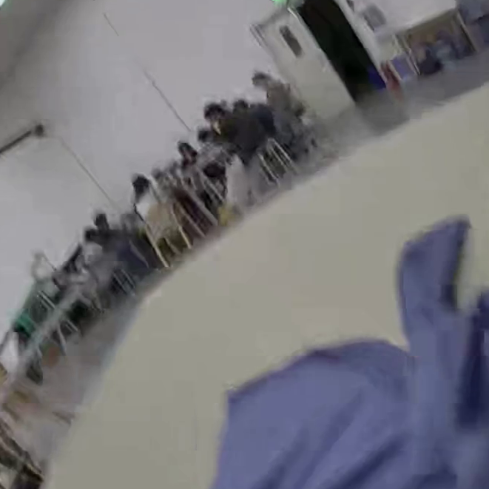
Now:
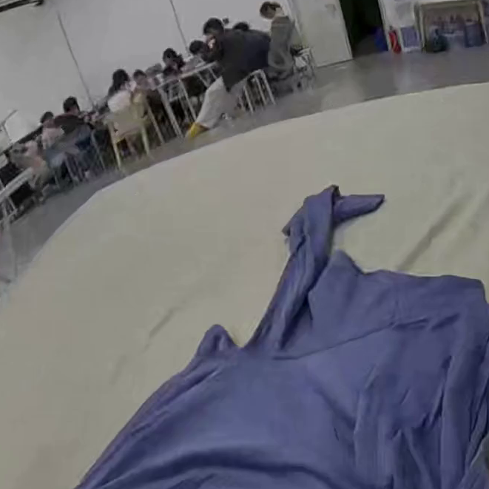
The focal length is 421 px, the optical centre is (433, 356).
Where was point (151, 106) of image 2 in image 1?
[179, 202]
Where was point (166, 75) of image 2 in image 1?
[184, 169]
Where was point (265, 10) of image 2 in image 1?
[257, 81]
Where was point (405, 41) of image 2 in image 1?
[399, 72]
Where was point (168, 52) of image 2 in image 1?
[181, 146]
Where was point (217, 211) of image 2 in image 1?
[271, 282]
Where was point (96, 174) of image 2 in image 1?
[145, 278]
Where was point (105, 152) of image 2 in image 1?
[148, 256]
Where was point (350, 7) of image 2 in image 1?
[335, 55]
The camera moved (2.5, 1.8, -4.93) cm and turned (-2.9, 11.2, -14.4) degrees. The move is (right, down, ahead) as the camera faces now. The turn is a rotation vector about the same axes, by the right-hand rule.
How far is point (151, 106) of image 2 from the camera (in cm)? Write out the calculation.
Same point in image 1: (179, 202)
Lens distortion: too large to triangulate
Depth ≈ 395.5 cm
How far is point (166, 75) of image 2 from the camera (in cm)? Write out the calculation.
Same point in image 1: (184, 169)
Lens distortion: too large to triangulate
Depth ≈ 396.1 cm
